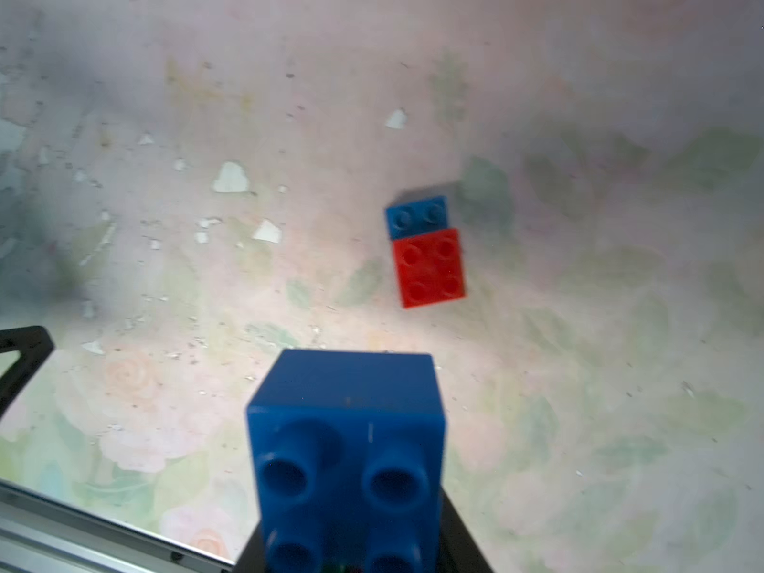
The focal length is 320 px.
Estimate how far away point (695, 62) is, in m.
0.17
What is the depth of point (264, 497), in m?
0.06
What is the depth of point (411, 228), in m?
0.17
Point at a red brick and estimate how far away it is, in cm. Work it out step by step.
Position in the image: (430, 268)
Endpoints: (397, 274), (461, 262)
Apparent size = sqrt((461 - 397)^2 + (274 - 262)^2) = 65 px
Actual size ≈ 3.1 cm
Distance = focal length * actual size / apparent size = 320 * 3.1 / 65 = 15.3 cm
